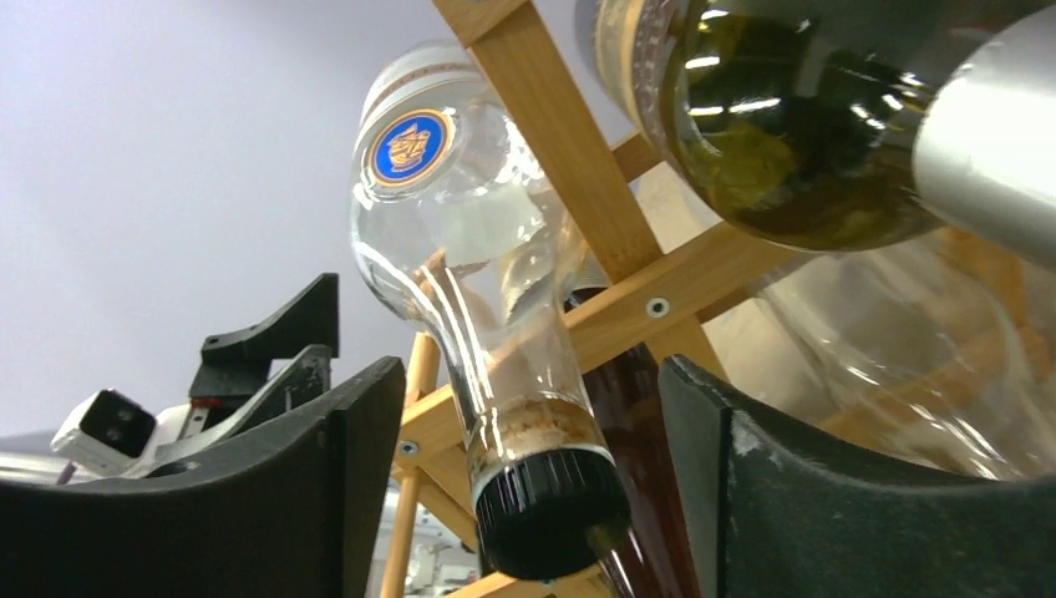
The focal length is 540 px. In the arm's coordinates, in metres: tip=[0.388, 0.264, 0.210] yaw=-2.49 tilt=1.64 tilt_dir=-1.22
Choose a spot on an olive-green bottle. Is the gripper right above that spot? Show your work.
Olive-green bottle: at (772, 137)
Where the gripper would land: (915, 430)
Offset right in the picture ≈ 0.075 m (measured in the arm's xy plane; from this camera angle, the point appears left of the landing spot)
Offset up in the picture ≈ -0.016 m (measured in the arm's xy plane; from this camera angle, the point appears above the landing spot)
Picture right, in the arm's axes = (cos(yaw), sin(yaw)) = (cos(-2.49), sin(-2.49)) = (-0.795, -0.606)
Picture up, in the arm's axes = (-sin(yaw), cos(yaw)) = (0.606, -0.795)
Move = offset right * picture right + offset up * picture up = 0.075 * (-0.795, -0.606) + (-0.016) * (0.606, -0.795) = (-0.069, -0.033) m
New position = tip + move = (0.388, 0.264) + (-0.069, -0.033) = (0.319, 0.231) m
Length of the move = sqrt((-0.069)^2 + (-0.033)^2) = 0.076 m
Lined up (within 0.02 m)? 0.076 >= 0.02, so no
